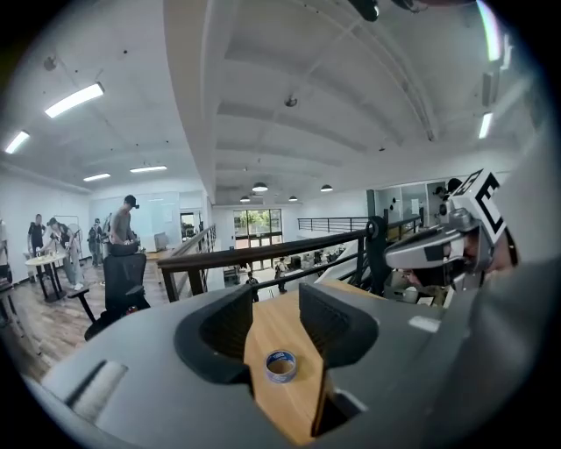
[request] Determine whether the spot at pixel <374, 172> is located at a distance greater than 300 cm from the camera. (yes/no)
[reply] yes
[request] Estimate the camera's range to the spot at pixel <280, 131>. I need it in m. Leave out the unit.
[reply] 3.623
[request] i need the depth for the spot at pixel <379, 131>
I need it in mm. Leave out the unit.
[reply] 3100
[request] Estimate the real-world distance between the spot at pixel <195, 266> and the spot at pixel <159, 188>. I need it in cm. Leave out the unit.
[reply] 565.6
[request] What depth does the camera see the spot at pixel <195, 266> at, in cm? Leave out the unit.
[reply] 59.2
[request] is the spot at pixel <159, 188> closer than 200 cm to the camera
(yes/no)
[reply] no
